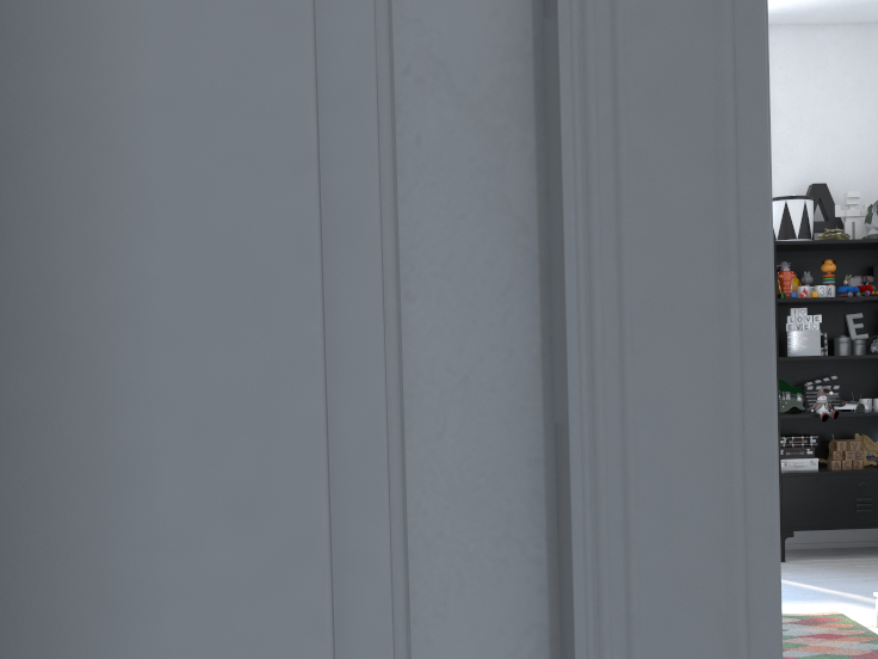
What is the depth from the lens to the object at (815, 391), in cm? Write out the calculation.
Edges: (804, 403), (843, 403)
True size across the line of sight ≈ 21.3 cm
Size in pixels = 843 - 804 = 39 px
Focal length ≈ 1060 px
Depth = focal length * true size / size in pixels = 1060 * 21.3 / 39 = 578.9 cm
